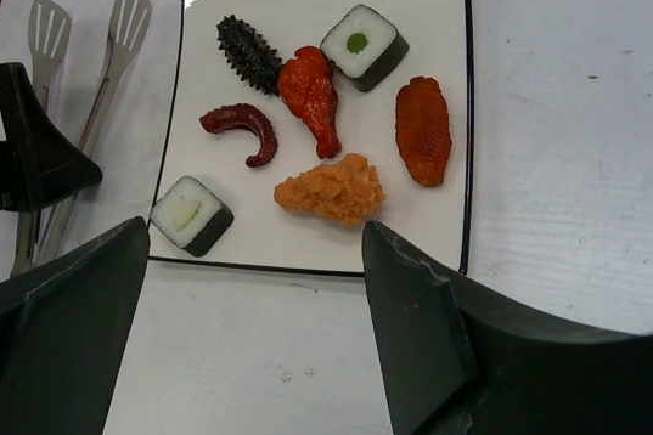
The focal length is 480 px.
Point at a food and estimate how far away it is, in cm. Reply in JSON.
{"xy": [331, 190], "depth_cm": 26.3}
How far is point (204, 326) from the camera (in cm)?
32.5
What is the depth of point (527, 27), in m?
0.287
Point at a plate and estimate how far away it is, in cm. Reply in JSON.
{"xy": [431, 13], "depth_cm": 31.3}
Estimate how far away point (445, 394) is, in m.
0.080
